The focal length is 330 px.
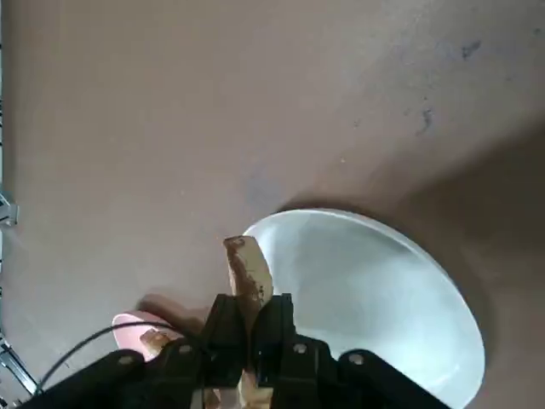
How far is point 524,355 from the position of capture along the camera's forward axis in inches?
7.49

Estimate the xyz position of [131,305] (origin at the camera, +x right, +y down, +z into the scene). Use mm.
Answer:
(-208, 141, 475)

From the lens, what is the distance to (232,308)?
0.434ft

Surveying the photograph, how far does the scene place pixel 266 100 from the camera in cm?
20.8

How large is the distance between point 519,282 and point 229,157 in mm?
196

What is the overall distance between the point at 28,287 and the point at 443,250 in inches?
35.16

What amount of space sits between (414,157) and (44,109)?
38.8 cm

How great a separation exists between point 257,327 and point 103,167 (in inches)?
11.90

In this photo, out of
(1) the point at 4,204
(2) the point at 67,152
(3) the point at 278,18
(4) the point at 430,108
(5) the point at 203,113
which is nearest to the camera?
(4) the point at 430,108

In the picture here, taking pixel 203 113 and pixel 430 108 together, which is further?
pixel 203 113

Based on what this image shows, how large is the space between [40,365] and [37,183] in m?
1.05

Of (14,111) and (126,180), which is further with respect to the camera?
(14,111)

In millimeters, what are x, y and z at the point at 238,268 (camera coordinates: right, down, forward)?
(-16, 27, 144)

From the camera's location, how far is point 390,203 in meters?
0.19

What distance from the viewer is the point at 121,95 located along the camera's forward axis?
0.923 feet

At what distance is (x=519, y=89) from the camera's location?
14.0 centimetres

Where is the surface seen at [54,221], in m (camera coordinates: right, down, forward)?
(-0.335, 0.021, 0.495)

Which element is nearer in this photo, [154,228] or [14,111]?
[154,228]

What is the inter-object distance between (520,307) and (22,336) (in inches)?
55.38

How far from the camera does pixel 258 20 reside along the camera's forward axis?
187 millimetres

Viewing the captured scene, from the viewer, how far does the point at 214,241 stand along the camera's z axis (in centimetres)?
30.1

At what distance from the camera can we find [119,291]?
1.562 ft

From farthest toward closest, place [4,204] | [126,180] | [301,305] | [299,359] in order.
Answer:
[4,204] → [126,180] → [301,305] → [299,359]
